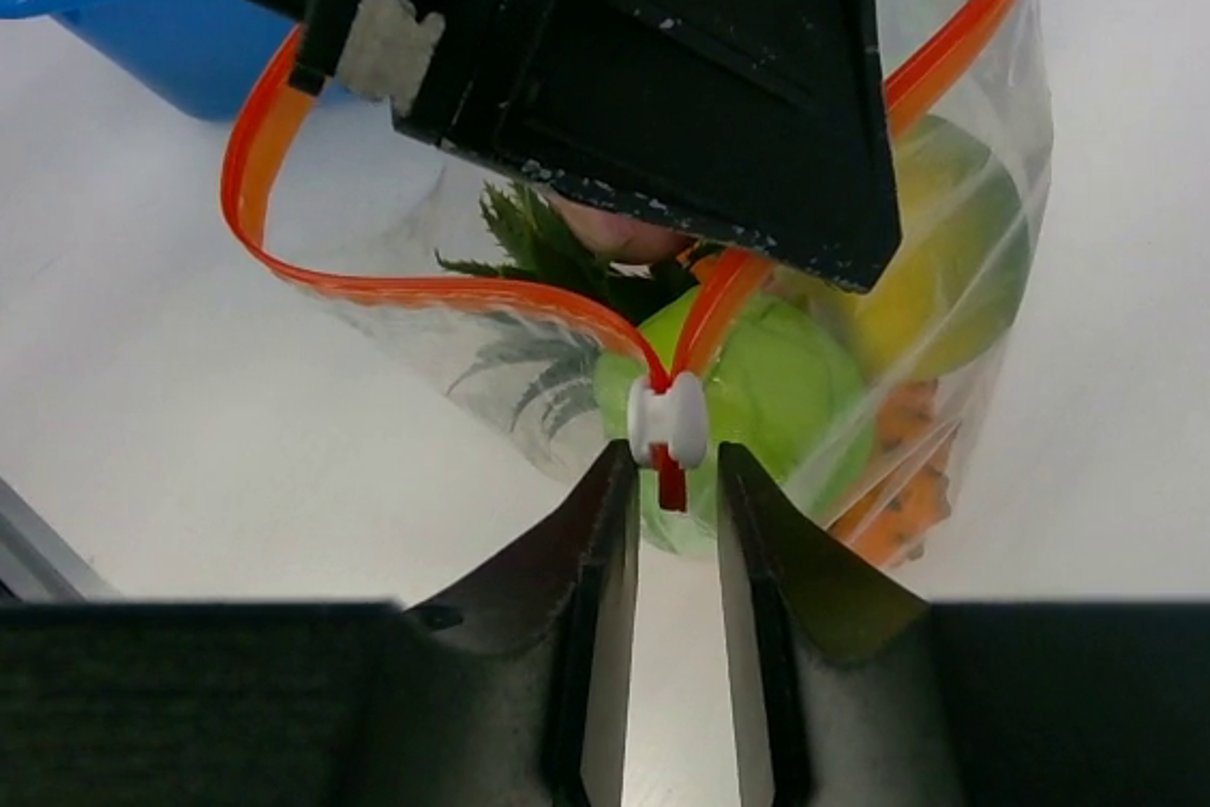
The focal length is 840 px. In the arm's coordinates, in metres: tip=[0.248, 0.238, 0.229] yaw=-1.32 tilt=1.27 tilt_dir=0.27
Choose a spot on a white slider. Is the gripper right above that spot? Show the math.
White slider: pixel (673, 418)
Spot straight below the gripper: (675, 463)
Offset right in the image ≈ 0.000 m
Offset up in the image ≈ 0.004 m
Image right, in the arm's axes = (cos(yaw), sin(yaw)) = (cos(-1.32), sin(-1.32)) = (0.248, -0.969)
Image up, in the arm's axes = (-sin(yaw), cos(yaw)) = (0.969, 0.248)
Move = offset right * image right + offset up * image up = 0.000 * (0.248, -0.969) + 0.004 * (0.969, 0.248) = (0.004, 0.001) m
Target = tip + move = (0.248, 0.238) + (0.004, 0.001) = (0.252, 0.239) m
Length of the move = sqrt(0.004^2 + 0.001^2) = 0.004 m
Lined up (within 0.02 m)? 0.004 < 0.02, so yes
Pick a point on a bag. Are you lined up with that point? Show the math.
Bag: pixel (855, 392)
Spot straight below the gripper: (675, 463)
Offset right in the image ≈ 0.039 m
Offset up in the image ≈ 0.027 m
Image right, in the arm's axes = (cos(yaw), sin(yaw)) = (cos(-1.32), sin(-1.32)) = (0.248, -0.969)
Image up, in the arm's axes = (-sin(yaw), cos(yaw)) = (0.969, 0.248)
Move = offset right * image right + offset up * image up = 0.039 * (0.248, -0.969) + 0.027 * (0.969, 0.248) = (0.036, -0.031) m
Target = tip + move = (0.248, 0.238) + (0.036, -0.031) = (0.284, 0.207) m
Length of the move = sqrt(0.036^2 + (-0.031)^2) = 0.048 m
Lined up (within 0.02 m)? 0.048 >= 0.02, so no
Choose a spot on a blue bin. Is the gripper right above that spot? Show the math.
Blue bin: pixel (159, 11)
Spot straight below the gripper: (675, 463)
Offset right in the image ≈ -0.217 m
Offset up in the image ≈ 0.220 m
Image right, in the arm's axes = (cos(yaw), sin(yaw)) = (cos(-1.32), sin(-1.32)) = (0.248, -0.969)
Image up, in the arm's axes = (-sin(yaw), cos(yaw)) = (0.969, 0.248)
Move = offset right * image right + offset up * image up = -0.217 * (0.248, -0.969) + 0.220 * (0.969, 0.248) = (0.159, 0.265) m
Target = tip + move = (0.248, 0.238) + (0.159, 0.265) = (0.407, 0.503) m
Length of the move = sqrt(0.159^2 + 0.265^2) = 0.309 m
Lined up (within 0.02 m)? 0.309 >= 0.02, so no
